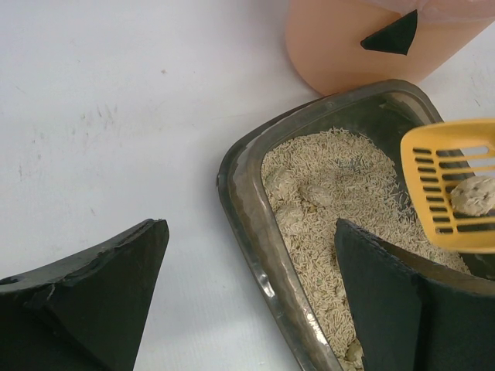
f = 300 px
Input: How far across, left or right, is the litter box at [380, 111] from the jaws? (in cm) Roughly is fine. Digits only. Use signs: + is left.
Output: -16
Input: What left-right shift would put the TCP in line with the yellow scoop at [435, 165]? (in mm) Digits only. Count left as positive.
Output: -148
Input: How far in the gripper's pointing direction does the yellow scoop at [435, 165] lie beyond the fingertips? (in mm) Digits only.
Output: 87
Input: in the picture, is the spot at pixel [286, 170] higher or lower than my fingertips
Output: higher
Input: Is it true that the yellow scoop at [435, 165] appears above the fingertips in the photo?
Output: yes
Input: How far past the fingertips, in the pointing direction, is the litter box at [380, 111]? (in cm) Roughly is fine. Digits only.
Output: 23
